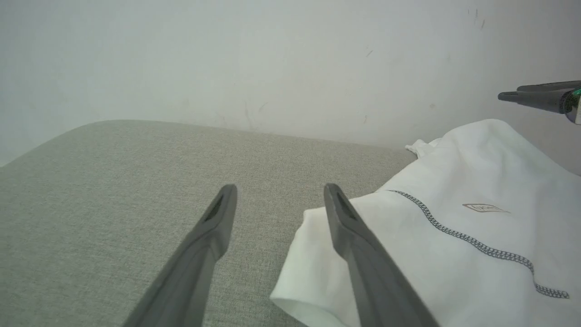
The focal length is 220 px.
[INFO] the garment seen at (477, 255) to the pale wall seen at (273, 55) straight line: 422 mm.
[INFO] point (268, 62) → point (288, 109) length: 106 mm.
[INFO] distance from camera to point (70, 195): 217 mm.
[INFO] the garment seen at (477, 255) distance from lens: 166 mm.
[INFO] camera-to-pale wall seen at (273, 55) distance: 433 mm.
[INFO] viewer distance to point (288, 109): 498 mm.
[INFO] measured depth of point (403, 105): 460 mm.
